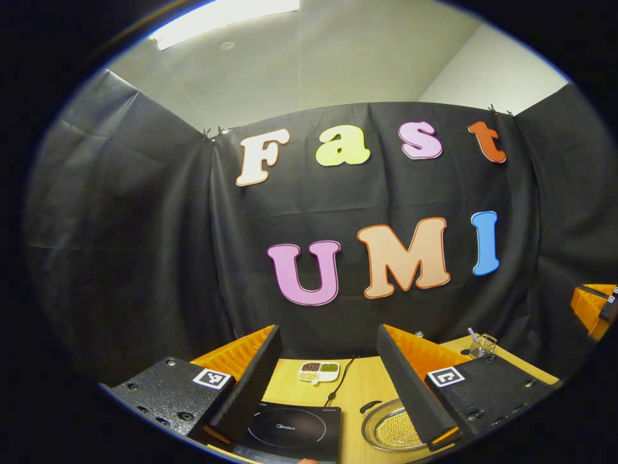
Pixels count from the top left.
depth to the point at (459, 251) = 62.5 cm
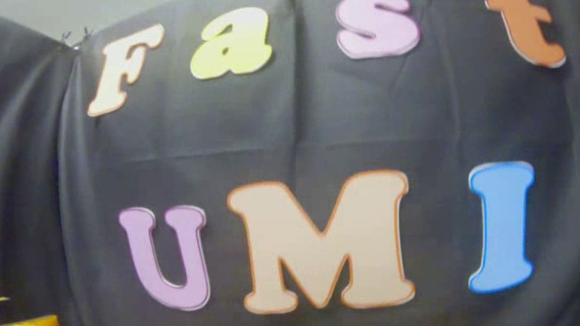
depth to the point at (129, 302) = 75.3 cm
